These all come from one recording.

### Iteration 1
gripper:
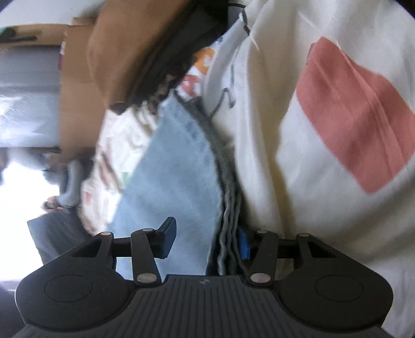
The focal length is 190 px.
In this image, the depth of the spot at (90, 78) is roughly forty-five centimetres.
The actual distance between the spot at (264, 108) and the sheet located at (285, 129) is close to two centimetres.

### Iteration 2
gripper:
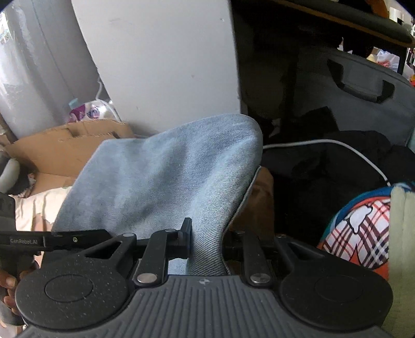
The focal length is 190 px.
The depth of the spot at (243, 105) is twenty-nine centimetres.
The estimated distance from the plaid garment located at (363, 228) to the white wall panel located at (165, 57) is twenty-nine centimetres.
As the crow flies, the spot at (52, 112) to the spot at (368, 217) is seventy centimetres.
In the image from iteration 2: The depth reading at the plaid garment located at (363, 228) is ten centimetres.
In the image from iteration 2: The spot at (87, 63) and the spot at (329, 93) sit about seventy-three centimetres from each other.
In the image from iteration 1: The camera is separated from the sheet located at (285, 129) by nine centimetres.
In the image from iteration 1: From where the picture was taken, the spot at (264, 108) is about eleven centimetres away.
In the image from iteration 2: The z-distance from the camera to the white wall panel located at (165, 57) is twenty-three centimetres.
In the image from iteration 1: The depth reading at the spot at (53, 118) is sixty-one centimetres.
